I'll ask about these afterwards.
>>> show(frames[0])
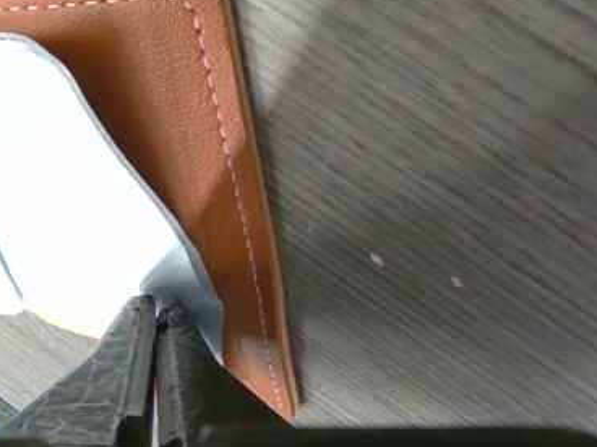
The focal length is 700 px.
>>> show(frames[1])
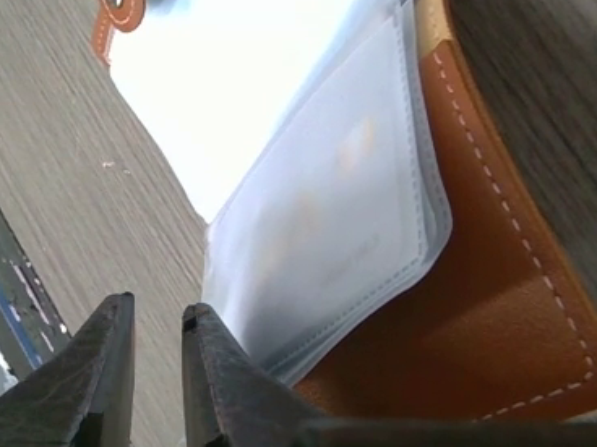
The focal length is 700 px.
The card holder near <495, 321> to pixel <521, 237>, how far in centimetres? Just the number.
1.5

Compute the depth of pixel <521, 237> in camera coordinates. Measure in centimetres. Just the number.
11.2

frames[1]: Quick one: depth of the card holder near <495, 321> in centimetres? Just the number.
11.8

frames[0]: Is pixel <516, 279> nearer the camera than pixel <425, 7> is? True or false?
False.

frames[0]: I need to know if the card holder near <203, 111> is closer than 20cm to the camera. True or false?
True.

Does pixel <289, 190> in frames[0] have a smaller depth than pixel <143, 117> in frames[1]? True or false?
True.

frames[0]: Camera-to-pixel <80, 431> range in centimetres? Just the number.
7.5

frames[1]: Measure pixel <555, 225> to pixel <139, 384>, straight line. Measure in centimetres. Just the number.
20.8

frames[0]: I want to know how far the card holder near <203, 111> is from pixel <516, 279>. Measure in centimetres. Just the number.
4.8

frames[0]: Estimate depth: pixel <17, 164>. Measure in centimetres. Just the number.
12.8

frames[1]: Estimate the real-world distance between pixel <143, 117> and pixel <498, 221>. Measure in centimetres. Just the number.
11.9

